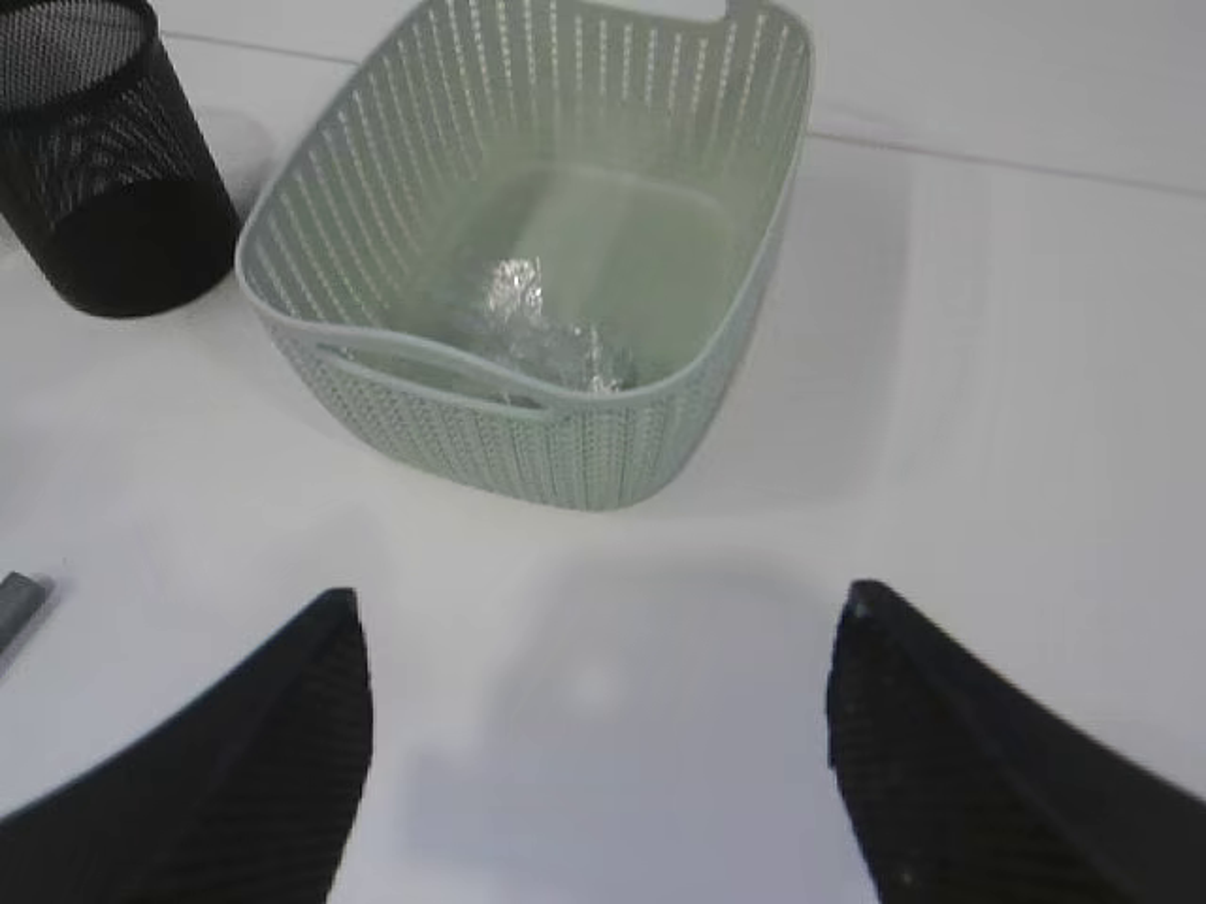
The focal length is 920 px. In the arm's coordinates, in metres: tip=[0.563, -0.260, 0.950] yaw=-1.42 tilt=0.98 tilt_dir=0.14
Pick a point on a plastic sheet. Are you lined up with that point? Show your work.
Plastic sheet: pixel (537, 330)
Going straight down, the gripper lands at: (578, 820)
Gap right in the image ≈ -0.014 m
Gap up in the image ≈ 0.151 m
Image right, in the arm's axes = (cos(yaw), sin(yaw)) = (cos(-1.42), sin(-1.42)) = (0.150, -0.989)
Image up, in the arm's axes = (-sin(yaw), cos(yaw)) = (0.989, 0.150)
Move = gap right · image right + gap up · image up = -0.014 · (0.150, -0.989) + 0.151 · (0.989, 0.150) = (0.147, 0.036) m
New position = tip + move = (0.563, -0.260) + (0.147, 0.036) = (0.710, -0.224) m
Distance to move = √(0.147² + 0.036²) = 0.151 m
Lined up (within 0.02 m)? 0.151 ≥ 0.02, so no
